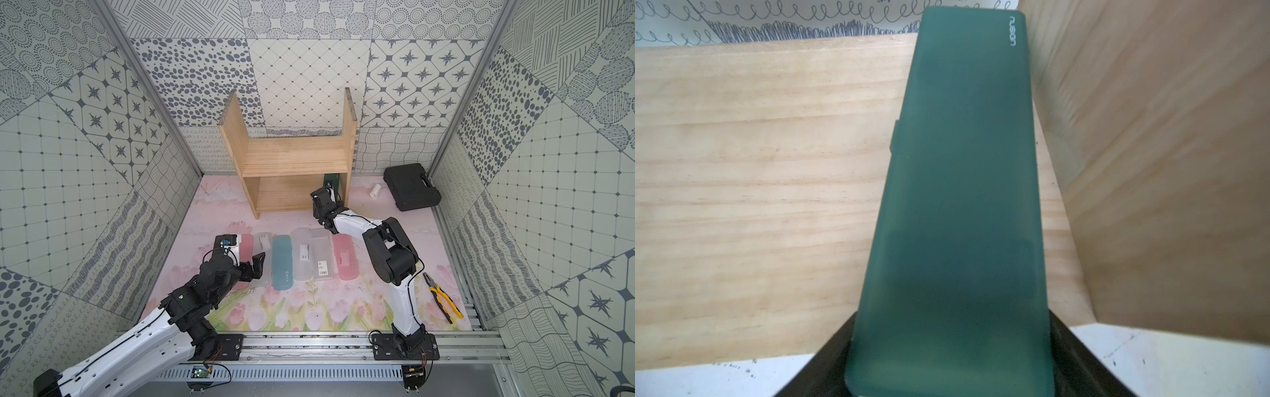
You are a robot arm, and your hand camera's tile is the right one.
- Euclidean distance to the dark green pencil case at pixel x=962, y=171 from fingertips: 60 mm
